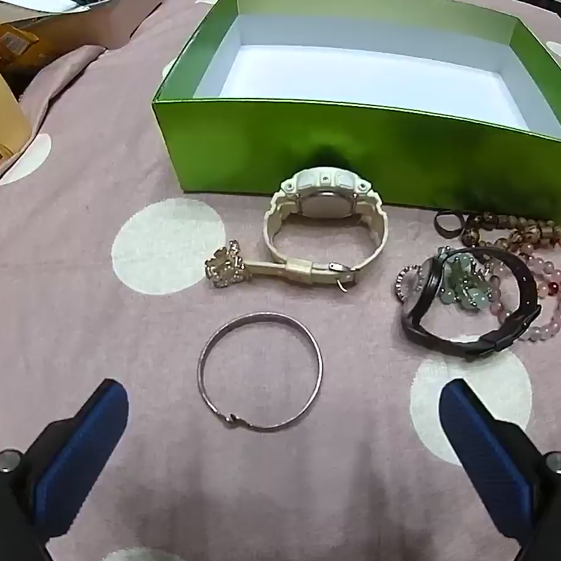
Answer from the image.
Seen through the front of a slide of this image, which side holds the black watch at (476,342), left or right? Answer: right
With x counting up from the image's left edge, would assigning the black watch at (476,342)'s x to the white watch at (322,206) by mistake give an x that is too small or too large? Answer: too large
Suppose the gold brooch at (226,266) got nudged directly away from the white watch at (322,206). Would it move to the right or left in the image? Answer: left
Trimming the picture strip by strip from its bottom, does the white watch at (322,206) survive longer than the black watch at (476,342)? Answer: yes
